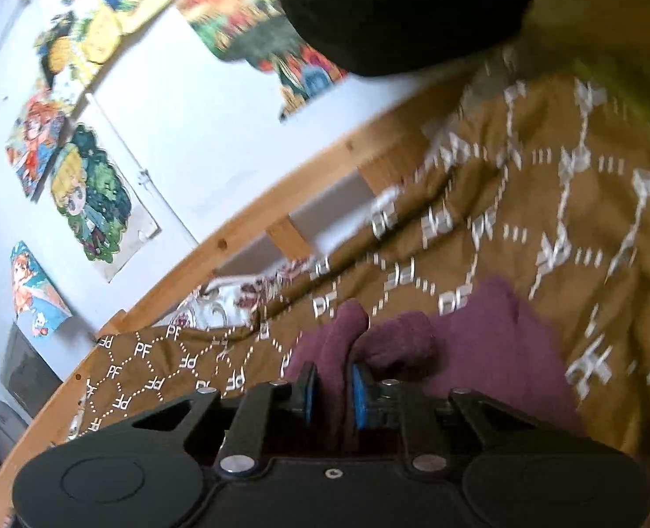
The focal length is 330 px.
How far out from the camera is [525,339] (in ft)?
0.521

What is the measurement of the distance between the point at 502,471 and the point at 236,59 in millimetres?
662

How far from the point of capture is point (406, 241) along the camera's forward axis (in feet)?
1.062

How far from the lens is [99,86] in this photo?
539 mm

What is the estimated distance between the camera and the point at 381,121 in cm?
47.6

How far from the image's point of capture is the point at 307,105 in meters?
0.541

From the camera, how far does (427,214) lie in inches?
12.19

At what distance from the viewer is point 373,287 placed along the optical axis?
1.108 ft

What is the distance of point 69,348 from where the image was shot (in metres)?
0.885

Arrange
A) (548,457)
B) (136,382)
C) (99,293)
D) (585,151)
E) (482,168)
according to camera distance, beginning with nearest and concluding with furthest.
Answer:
(548,457)
(585,151)
(482,168)
(136,382)
(99,293)

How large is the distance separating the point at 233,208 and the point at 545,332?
58.7 cm

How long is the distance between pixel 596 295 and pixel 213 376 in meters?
0.486

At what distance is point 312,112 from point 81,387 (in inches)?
30.50

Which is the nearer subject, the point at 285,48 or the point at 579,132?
the point at 579,132

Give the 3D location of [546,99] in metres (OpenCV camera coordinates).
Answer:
(0.188, -0.148, 0.210)

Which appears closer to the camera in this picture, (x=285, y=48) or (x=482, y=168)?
(x=482, y=168)

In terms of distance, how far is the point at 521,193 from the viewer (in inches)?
9.35

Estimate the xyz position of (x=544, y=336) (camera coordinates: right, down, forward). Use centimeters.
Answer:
(12.8, 4.0, 15.7)

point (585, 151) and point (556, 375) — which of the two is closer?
point (556, 375)

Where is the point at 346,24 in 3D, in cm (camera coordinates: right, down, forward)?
(1.7, -21.5, 23.5)

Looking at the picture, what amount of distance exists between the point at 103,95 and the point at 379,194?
0.654 meters

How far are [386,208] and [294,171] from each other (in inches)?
10.06

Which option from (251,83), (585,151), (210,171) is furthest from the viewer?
(210,171)
